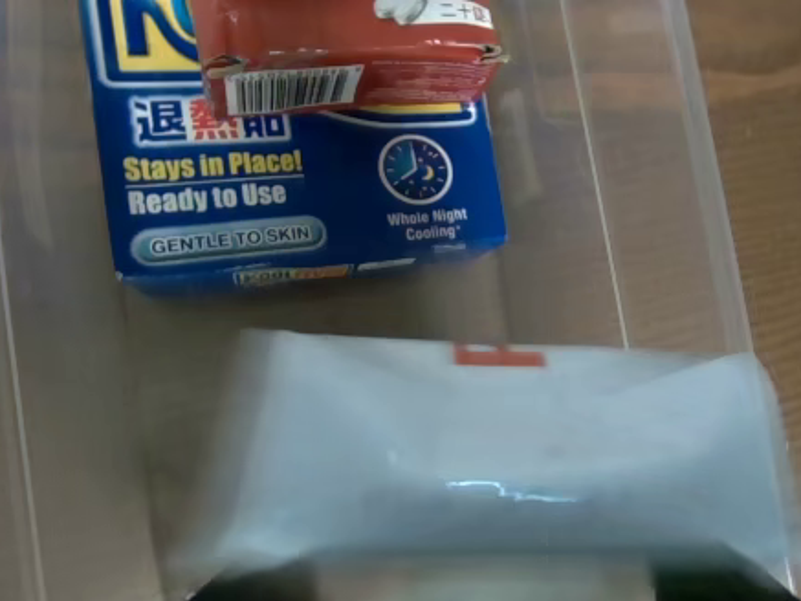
L/R of the container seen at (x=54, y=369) w.r.t. gripper: left
approach-axis distance from the gripper tips to the container (mm): 70
